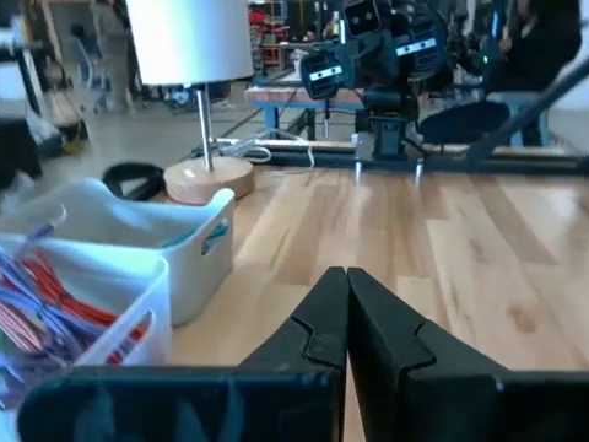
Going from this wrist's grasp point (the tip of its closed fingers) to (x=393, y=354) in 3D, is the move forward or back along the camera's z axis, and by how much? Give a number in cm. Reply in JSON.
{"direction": "back", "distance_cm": 4.5}

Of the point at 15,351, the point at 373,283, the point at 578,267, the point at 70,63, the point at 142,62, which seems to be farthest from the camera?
the point at 70,63

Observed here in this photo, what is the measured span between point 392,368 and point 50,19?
5503 millimetres

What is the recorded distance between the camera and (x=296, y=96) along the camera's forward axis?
70.40 inches

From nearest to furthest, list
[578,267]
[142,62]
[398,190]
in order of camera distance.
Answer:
1. [578,267]
2. [142,62]
3. [398,190]

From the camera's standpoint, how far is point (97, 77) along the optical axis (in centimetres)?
481.9

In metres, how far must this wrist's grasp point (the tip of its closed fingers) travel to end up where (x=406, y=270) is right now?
0.330

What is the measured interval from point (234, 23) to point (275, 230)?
27.8 cm

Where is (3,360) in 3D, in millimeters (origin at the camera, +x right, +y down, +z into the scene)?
(-206, 99, 287)

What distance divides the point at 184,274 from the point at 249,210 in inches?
9.98

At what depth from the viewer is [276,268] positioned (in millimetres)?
436

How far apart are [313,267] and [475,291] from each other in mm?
167

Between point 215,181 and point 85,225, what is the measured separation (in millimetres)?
192

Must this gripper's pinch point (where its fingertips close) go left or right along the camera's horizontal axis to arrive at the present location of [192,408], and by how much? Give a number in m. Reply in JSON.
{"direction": "left", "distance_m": 0.024}

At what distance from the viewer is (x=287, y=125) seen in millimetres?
1952

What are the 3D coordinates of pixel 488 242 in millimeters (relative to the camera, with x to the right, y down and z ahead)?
(235, 26, 468)

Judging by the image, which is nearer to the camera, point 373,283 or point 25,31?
point 373,283

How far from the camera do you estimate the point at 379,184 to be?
652 mm

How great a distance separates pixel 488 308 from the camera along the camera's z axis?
357mm

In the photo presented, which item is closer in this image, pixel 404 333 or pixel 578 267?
pixel 404 333

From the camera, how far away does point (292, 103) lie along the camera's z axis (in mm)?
1824

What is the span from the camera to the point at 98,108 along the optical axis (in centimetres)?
491.8

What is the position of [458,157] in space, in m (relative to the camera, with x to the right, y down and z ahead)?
(0.297, -0.114, 0.706)

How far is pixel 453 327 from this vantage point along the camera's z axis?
0.337 meters

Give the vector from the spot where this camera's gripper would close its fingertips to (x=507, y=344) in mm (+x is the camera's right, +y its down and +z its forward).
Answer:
(160, 81, 207)

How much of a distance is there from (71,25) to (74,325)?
5.338 metres

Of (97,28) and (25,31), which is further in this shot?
(97,28)
